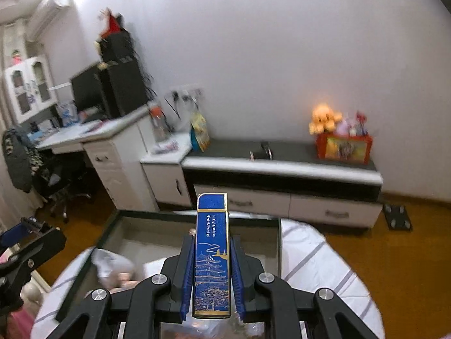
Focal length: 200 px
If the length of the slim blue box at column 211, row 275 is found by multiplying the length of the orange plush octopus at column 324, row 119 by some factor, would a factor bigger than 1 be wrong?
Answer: yes
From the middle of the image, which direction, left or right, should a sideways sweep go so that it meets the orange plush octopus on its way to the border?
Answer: right
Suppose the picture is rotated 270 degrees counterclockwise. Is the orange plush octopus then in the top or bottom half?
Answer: bottom
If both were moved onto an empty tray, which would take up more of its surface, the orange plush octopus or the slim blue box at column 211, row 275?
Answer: the orange plush octopus
